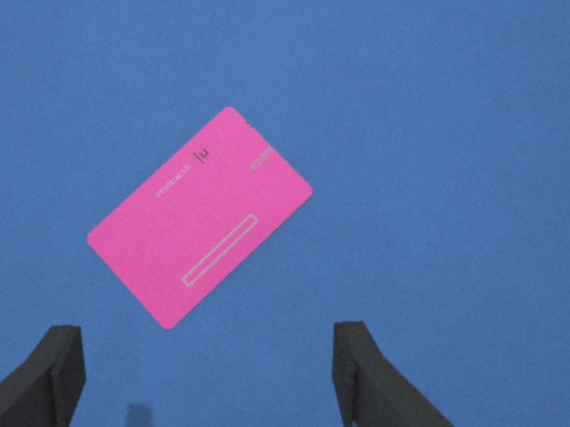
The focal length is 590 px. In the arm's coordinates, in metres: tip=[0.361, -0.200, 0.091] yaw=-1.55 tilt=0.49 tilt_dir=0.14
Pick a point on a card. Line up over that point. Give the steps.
Card: at (199, 217)
Spot straight below the gripper: (226, 330)
Offset right in the picture ≈ -0.011 m
Offset up in the picture ≈ 0.047 m
Picture right, in the arm's axes = (cos(yaw), sin(yaw)) = (cos(-1.55), sin(-1.55)) = (0.021, -1.000)
Picture up, in the arm's axes = (-sin(yaw), cos(yaw)) = (1.000, 0.021)
Move = offset right * picture right + offset up * picture up = -0.011 * (0.021, -1.000) + 0.047 * (1.000, 0.021) = (0.047, 0.012) m
Target = tip + move = (0.361, -0.200) + (0.047, 0.012) = (0.408, -0.188) m
Length of the move = sqrt(0.047^2 + 0.012^2) = 0.049 m
Lined up before moving (within 0.02 m)? 0.049 >= 0.02, so no
